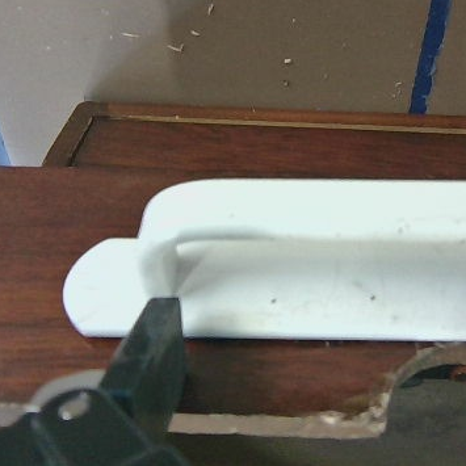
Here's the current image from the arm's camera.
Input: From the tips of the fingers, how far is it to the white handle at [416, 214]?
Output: That's about 0.03 m.
